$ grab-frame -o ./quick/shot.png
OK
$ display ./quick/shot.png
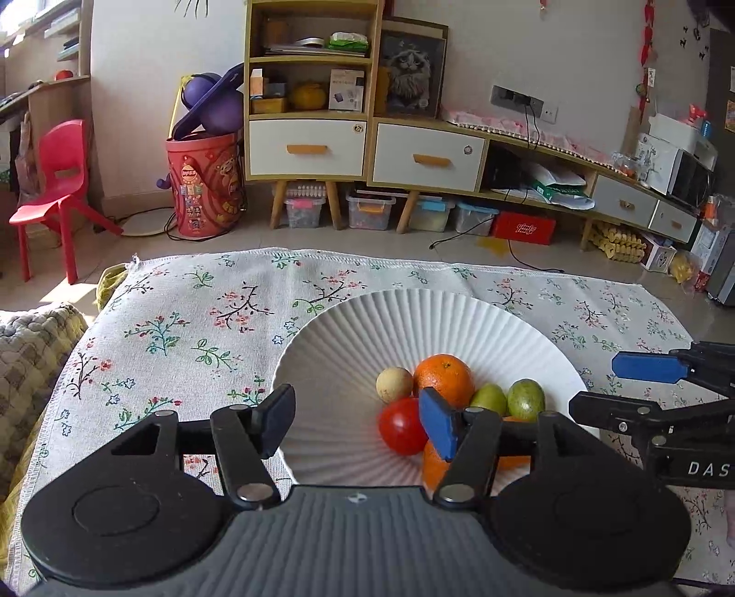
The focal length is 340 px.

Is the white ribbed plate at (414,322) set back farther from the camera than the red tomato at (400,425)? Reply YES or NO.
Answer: YES
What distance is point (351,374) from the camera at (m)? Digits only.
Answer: 0.226
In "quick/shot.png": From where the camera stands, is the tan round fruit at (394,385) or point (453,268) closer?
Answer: tan round fruit at (394,385)
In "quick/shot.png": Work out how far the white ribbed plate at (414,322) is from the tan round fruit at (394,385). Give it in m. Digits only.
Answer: 0.069
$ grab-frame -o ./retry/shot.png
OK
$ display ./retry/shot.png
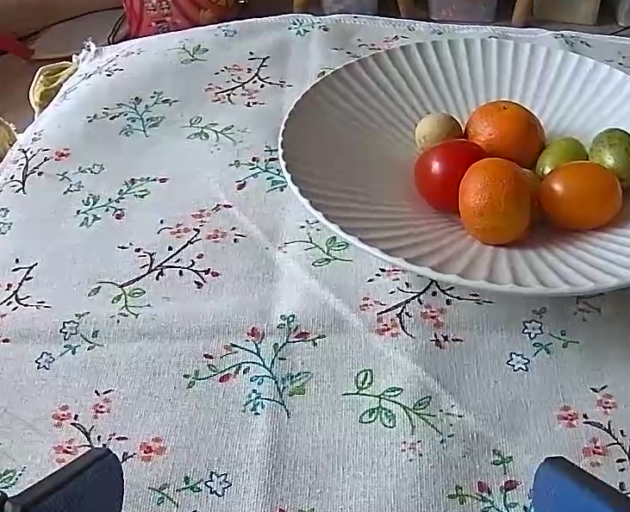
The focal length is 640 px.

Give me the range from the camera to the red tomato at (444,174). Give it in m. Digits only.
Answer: 0.285
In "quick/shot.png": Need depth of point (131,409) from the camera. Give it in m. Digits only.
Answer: 0.196
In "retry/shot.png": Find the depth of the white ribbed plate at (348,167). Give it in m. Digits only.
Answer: 0.305
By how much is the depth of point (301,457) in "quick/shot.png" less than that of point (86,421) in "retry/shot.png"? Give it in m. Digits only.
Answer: 0.081
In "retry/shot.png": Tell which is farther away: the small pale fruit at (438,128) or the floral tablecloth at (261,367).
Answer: small pale fruit
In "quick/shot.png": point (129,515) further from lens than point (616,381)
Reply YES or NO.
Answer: NO
